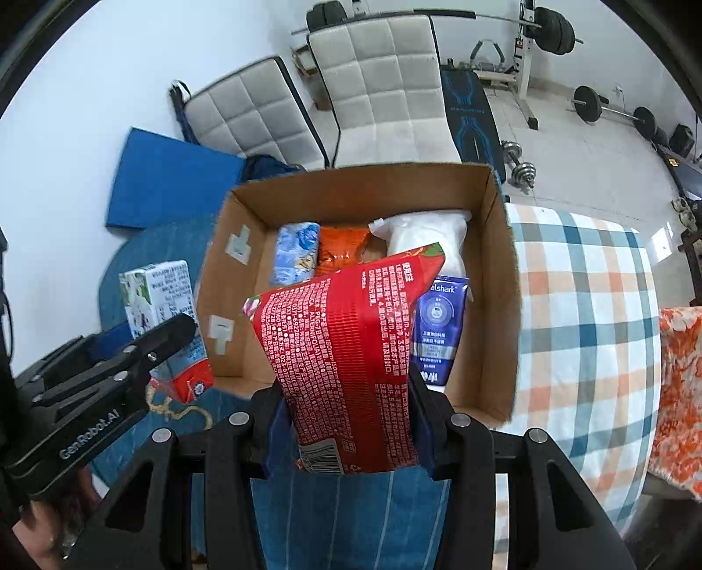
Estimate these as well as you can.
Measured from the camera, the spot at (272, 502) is 30.8 cm away.
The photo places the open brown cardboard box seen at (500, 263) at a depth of 25.4 cm.
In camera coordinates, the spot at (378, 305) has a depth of 8.4 cm.
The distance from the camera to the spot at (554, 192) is 104.4 cm.
